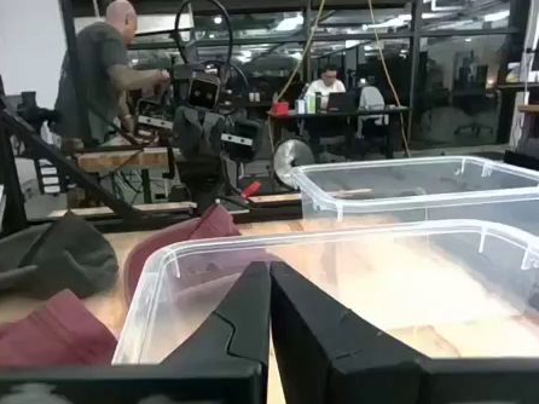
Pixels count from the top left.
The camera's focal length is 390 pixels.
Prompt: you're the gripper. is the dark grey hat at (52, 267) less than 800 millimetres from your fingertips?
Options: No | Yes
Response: Yes

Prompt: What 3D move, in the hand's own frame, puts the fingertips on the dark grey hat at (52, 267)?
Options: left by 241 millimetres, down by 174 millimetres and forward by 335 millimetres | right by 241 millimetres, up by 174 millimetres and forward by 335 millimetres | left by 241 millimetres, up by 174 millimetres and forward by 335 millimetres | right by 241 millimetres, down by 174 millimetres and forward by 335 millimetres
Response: left by 241 millimetres, down by 174 millimetres and forward by 335 millimetres

